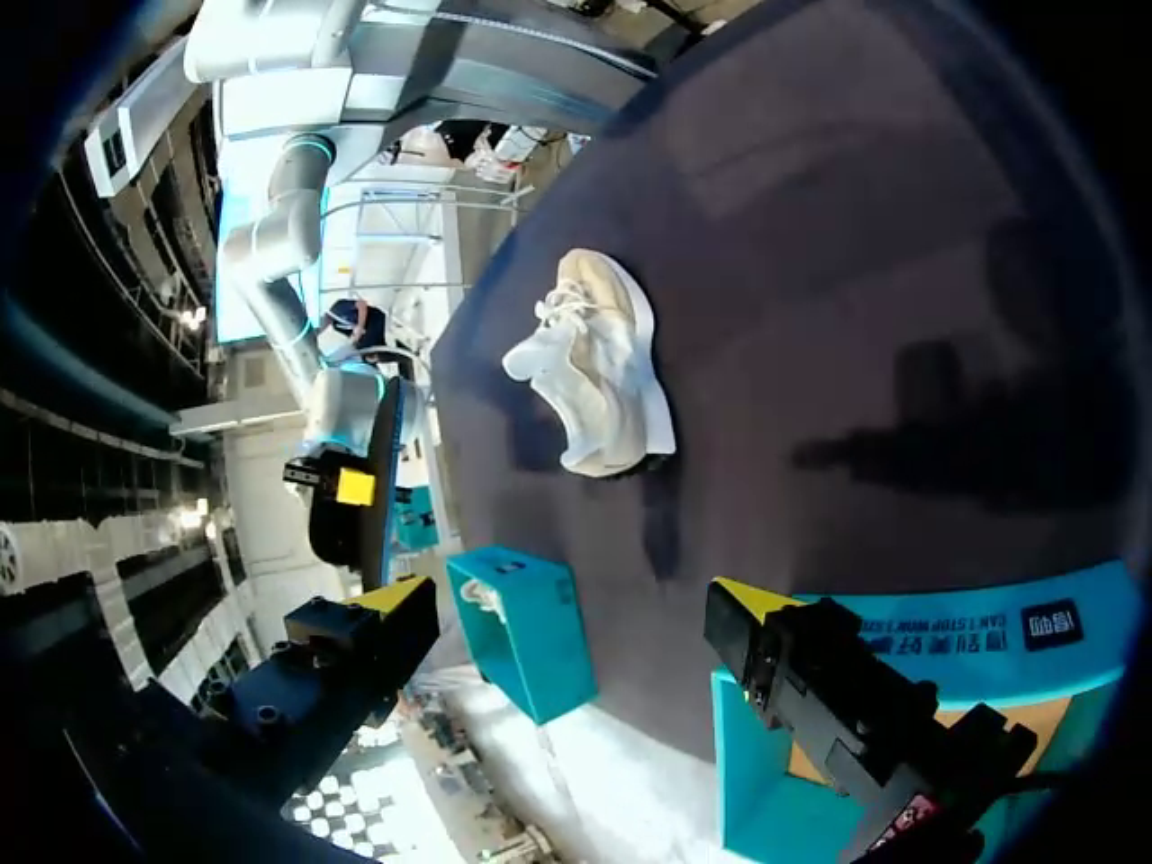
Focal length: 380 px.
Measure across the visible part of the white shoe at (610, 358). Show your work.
Real size ≈ 14.4 cm
Endpoints: (543, 398), (651, 334)
Apparent size = √((651 - 543)² + (398 - 334)²) = 126 px
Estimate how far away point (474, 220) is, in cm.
263.3
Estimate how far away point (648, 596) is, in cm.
48.4
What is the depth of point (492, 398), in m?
0.821
